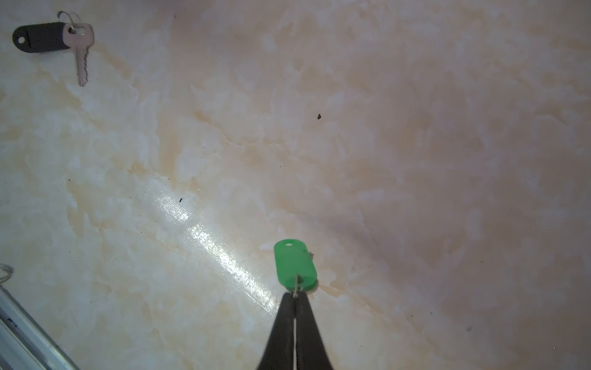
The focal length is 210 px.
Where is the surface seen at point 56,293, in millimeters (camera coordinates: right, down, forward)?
(-217, 92, 189)

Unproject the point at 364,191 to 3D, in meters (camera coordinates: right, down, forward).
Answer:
(0.061, 0.004, 0.177)

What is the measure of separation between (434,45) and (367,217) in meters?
0.150

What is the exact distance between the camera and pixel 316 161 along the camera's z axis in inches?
7.07

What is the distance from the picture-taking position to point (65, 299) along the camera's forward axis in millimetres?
188

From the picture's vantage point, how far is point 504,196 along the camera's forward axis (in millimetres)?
172

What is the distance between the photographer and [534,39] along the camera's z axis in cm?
17.4

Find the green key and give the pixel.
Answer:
(292, 264)

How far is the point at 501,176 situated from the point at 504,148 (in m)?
0.022

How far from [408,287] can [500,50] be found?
0.203 metres

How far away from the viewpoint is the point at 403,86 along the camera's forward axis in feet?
0.583

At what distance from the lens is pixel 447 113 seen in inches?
6.91

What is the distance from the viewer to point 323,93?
181mm

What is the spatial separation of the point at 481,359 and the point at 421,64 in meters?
0.236

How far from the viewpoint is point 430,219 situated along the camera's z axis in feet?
0.572
